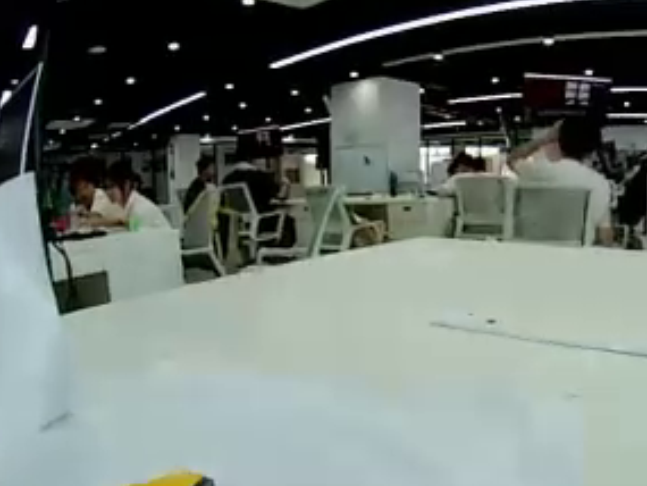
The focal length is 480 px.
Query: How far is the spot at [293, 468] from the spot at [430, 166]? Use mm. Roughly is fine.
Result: 5078 millimetres
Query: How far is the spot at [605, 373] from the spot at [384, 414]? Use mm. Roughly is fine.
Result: 168 millimetres
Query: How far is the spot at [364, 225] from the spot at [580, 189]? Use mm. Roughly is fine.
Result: 1927 millimetres
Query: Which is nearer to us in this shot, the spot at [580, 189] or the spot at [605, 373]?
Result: The spot at [605, 373]
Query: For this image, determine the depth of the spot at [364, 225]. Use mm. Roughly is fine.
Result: 3690 millimetres
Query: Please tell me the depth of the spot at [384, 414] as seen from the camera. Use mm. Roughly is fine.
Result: 287 millimetres
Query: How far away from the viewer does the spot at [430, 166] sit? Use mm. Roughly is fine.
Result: 5085 millimetres
